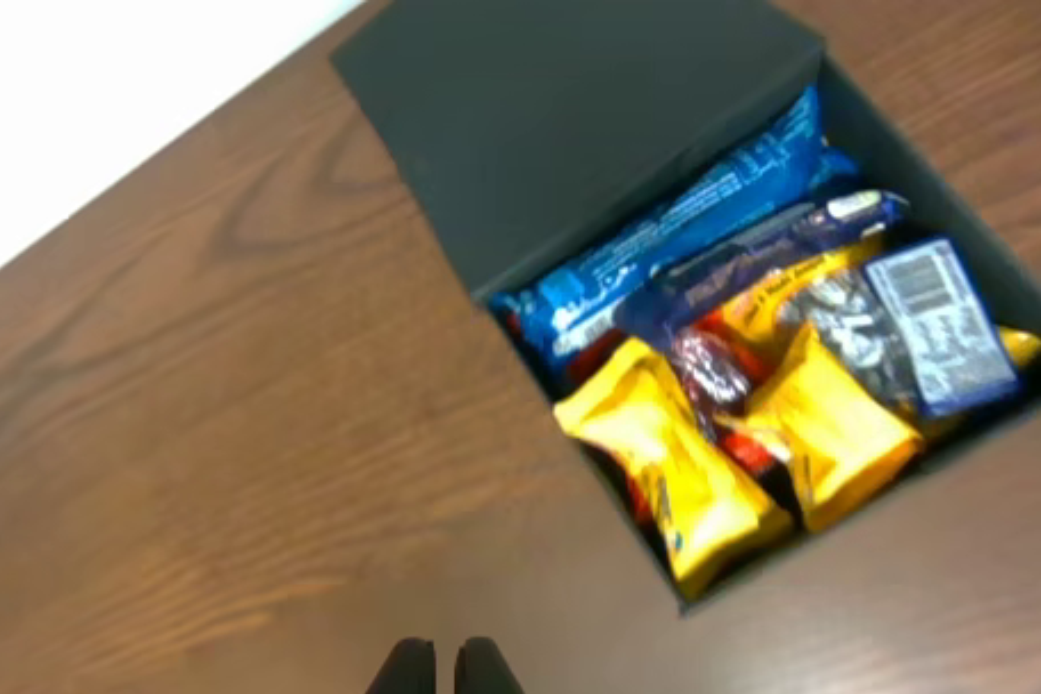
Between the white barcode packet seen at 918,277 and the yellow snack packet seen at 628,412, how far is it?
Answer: About 0.141 m
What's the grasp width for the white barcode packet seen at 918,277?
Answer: About 0.034 m
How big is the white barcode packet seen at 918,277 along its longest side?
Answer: About 0.075 m
